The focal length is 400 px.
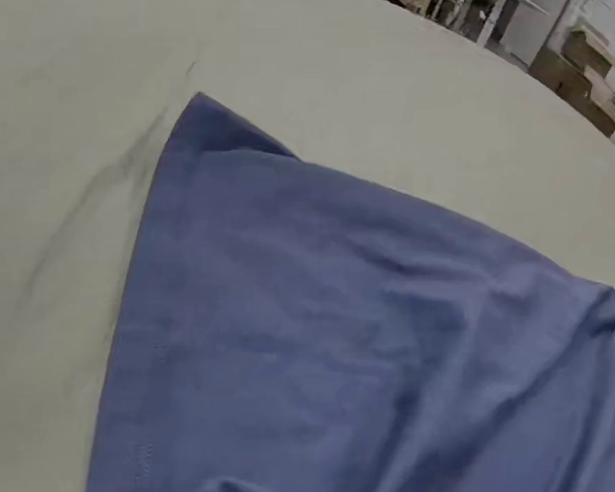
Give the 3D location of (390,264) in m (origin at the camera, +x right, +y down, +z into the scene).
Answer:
(0.044, 0.008, 0.211)

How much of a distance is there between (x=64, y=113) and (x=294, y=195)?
0.159 meters

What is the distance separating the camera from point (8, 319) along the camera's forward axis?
0.123 m

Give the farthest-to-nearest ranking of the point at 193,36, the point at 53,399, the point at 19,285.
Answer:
1. the point at 193,36
2. the point at 19,285
3. the point at 53,399

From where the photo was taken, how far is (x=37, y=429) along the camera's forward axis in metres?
0.102

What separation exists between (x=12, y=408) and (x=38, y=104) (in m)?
0.214

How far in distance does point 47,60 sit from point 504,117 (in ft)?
1.710

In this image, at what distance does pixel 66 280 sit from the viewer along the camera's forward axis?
0.144 metres

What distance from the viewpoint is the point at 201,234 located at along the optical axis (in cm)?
18.1

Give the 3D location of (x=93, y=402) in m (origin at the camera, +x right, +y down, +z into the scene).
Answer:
(-0.074, 0.053, 0.116)

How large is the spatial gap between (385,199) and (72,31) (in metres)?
0.339

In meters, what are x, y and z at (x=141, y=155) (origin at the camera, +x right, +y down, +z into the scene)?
(-0.089, -0.054, 0.209)

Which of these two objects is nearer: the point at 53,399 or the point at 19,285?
the point at 53,399

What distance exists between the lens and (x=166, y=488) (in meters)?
0.109

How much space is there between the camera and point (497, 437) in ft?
0.594

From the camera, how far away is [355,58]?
432mm

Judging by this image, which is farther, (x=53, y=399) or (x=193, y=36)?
(x=193, y=36)

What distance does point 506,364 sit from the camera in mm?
203

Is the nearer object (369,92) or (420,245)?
(420,245)

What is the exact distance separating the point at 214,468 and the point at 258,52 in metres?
0.359

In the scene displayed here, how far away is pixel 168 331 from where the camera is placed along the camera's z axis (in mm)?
144

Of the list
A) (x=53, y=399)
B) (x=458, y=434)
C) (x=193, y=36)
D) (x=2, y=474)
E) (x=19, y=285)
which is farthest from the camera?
(x=193, y=36)

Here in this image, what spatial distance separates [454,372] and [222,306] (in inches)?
4.85
